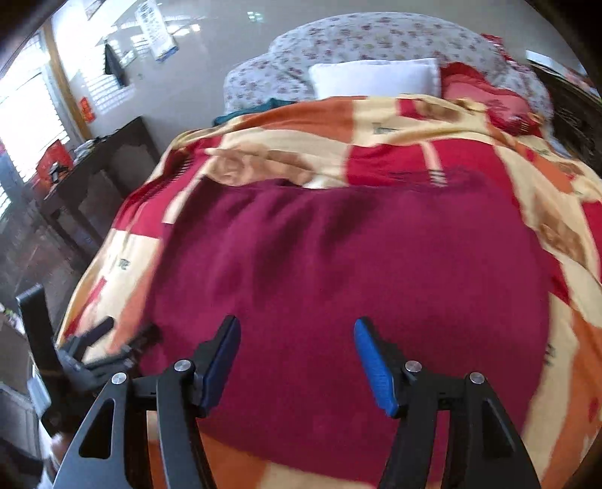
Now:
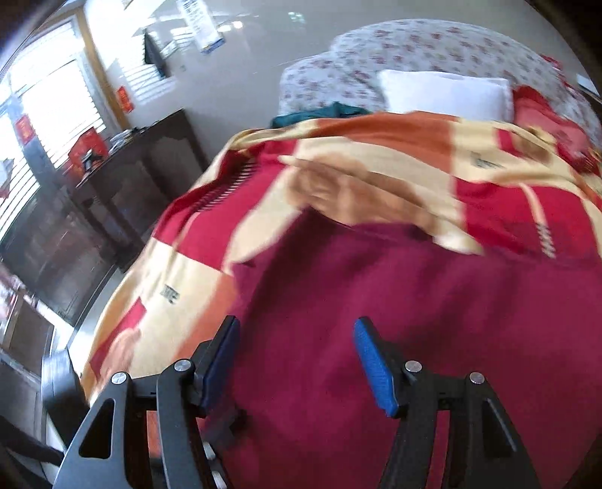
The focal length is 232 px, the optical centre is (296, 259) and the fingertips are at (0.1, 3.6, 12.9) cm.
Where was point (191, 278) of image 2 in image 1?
[138, 248]
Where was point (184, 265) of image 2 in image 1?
[133, 242]
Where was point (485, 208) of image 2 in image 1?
[375, 165]
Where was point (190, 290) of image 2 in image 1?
[137, 257]
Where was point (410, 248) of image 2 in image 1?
[271, 192]
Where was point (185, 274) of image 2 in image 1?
[134, 248]
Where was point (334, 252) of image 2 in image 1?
[221, 206]
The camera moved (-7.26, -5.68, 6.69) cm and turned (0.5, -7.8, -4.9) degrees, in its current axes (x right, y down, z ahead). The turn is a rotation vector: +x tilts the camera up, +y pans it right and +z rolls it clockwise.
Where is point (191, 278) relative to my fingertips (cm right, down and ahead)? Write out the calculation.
In image 1: (138, 248)
Lens distortion: too large to triangulate
Depth by eye ≈ 26.8 cm
Right of the camera ≈ -13.2 cm
Down from the camera ≈ 2.4 cm
From the fingertips = (right, down, depth) − fingertips = (-13.2, 2.4, 26.8) − (0.1, 3.6, 12.9) = (-13.3, -1.2, 13.9) cm
If I closed now, would that point be between the fingertips? no
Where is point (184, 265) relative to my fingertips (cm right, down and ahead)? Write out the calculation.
In image 1: (133, 242)
Lens distortion: too large to triangulate
Depth by eye ≈ 28.8 cm
Right of the camera ≈ -15.3 cm
Down from the camera ≈ 0.9 cm
From the fingertips = (right, down, depth) − fingertips = (-15.3, 0.9, 28.8) − (0.1, 3.6, 12.9) = (-15.4, -2.7, 15.9) cm
If I closed now, would that point be between the fingertips? no
